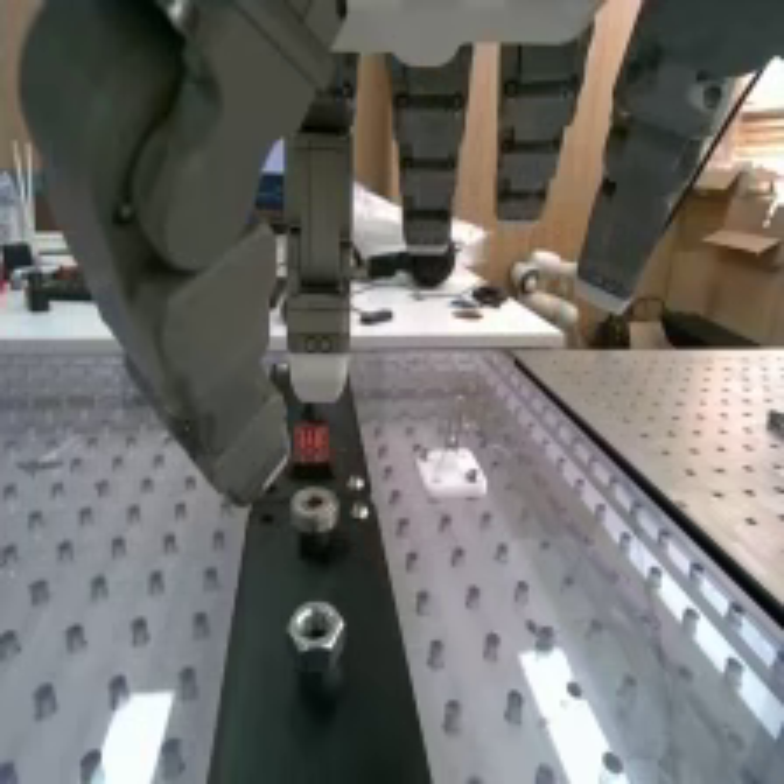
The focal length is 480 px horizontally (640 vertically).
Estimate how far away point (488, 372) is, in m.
0.478
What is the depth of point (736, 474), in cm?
33.8
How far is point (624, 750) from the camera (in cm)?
16.9
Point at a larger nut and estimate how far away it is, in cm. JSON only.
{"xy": [316, 631], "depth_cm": 18.4}
